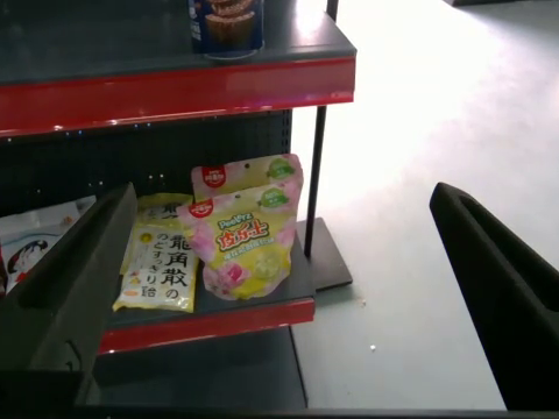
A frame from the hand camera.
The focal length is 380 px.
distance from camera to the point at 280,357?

It's roughly 3.4 ft from the lens.

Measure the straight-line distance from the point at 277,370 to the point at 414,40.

Roughly 9.1 ft in a straight line.

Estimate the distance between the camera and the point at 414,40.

Approximately 9.7 ft.

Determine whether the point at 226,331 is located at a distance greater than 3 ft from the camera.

No

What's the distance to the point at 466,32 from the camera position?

The camera is 10.2 ft from the point at 466,32.

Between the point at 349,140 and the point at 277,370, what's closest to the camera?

The point at 277,370 is closer to the camera.

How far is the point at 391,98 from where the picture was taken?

Roughly 7.8 ft.

